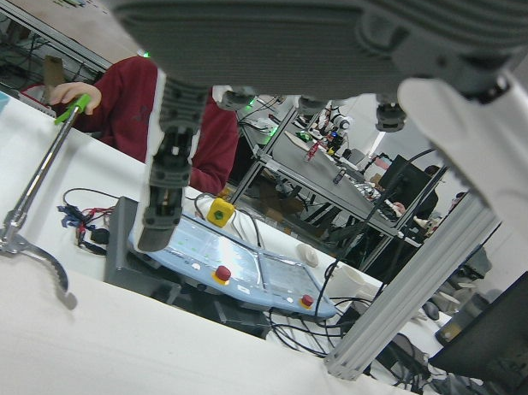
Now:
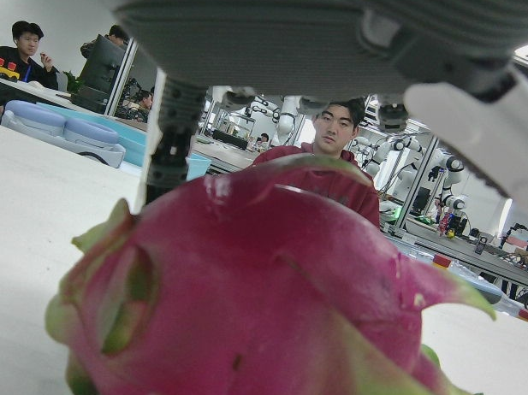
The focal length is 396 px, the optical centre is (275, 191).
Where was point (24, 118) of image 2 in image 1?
out of view
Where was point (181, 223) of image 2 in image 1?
out of view
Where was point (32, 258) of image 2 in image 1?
out of view
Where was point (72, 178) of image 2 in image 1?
out of view
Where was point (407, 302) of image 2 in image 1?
out of view
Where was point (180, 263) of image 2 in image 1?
out of view
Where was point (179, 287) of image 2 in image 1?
out of view
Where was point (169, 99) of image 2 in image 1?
on the gripper
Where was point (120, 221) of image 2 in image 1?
out of view
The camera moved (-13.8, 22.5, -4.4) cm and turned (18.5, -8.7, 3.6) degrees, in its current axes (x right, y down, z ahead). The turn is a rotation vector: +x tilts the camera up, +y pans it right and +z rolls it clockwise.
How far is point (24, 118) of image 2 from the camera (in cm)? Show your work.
Same point in image 1: out of view, so can't triangulate
Estimated depth: about 62.3 cm
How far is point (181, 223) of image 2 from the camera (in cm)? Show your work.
Same point in image 1: out of view, so can't triangulate
Estimated depth: about 11.3 cm
